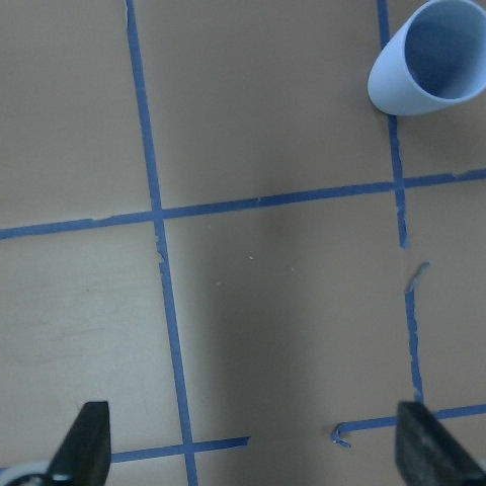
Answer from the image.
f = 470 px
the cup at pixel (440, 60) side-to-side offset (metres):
0.188 right
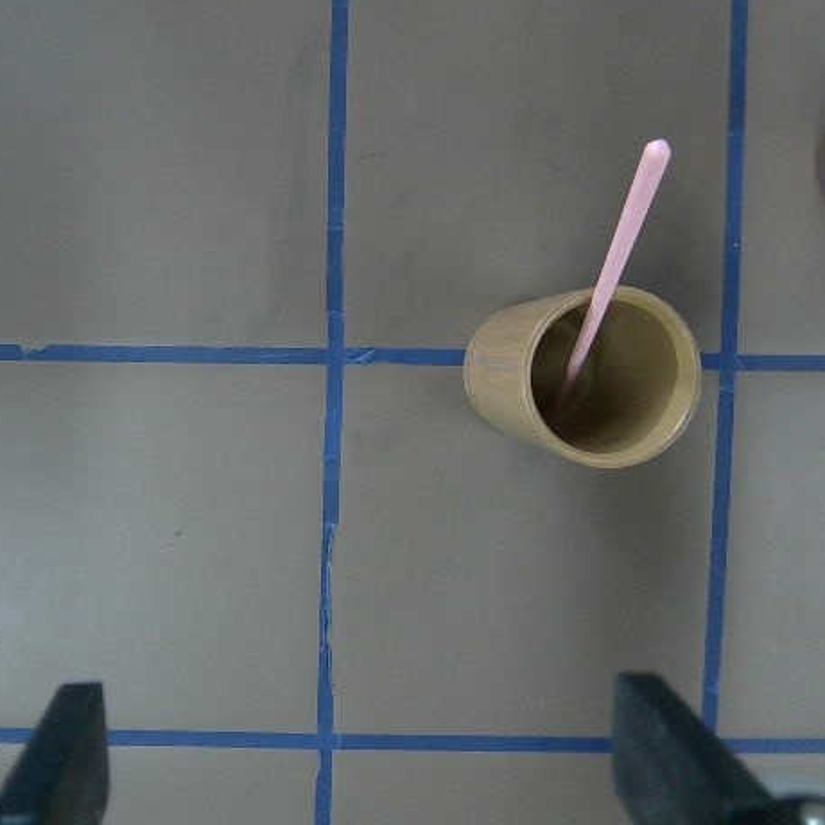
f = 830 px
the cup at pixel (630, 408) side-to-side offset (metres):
0.161 right
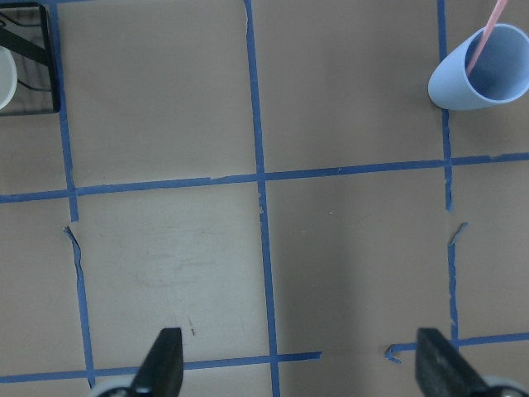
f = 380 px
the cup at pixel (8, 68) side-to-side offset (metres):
0.291 left
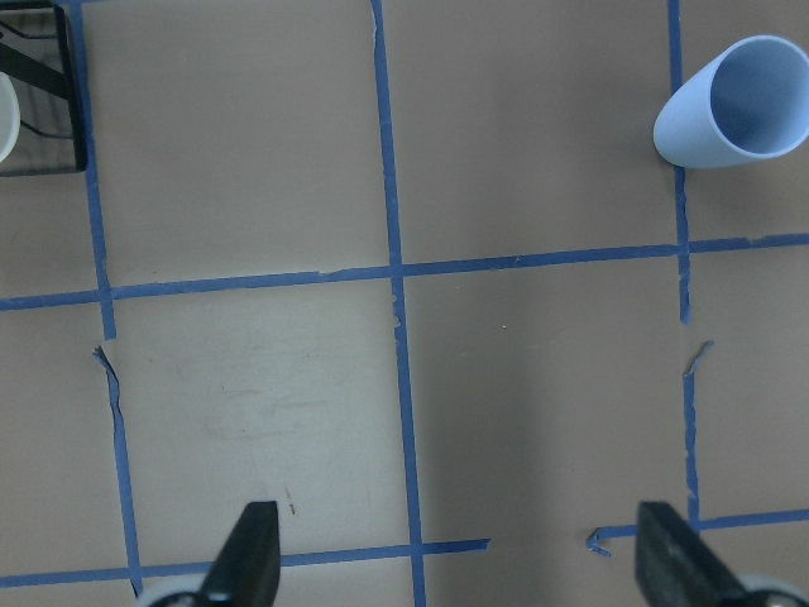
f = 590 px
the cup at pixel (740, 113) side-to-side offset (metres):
0.242 right
